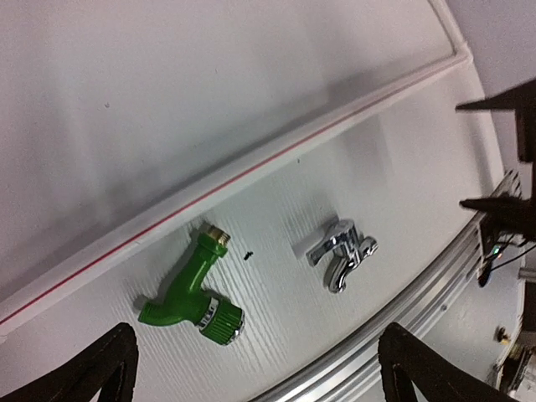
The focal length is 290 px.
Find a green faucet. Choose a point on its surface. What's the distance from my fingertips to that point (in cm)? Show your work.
Where the fingertips would meet: pixel (261, 340), depth ≈ 9.4 cm
Green faucet: pixel (219, 318), depth ≈ 21.2 cm
Forward = object depth − fingertip depth = 21.2 − 9.4 = 11.8 cm
Right of the fingertips ≈ -3.4 cm
Down from the fingertips ≈ 4.6 cm
Total distance = √(forward² + right² + down²) = √(11.8² + (-3.4)² + 4.6²) = 13.1 cm
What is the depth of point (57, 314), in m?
0.192
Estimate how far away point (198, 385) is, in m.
0.238
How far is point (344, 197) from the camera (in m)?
0.309
